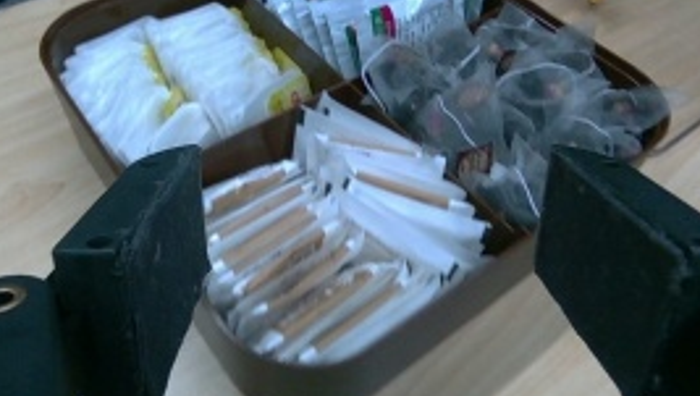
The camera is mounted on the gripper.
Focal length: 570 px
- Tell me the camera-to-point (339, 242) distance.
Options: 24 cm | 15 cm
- 24 cm
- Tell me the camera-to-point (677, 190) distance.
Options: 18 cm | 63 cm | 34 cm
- 34 cm
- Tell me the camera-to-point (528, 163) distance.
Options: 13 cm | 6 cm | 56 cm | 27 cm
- 27 cm
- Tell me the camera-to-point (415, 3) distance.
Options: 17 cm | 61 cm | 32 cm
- 32 cm
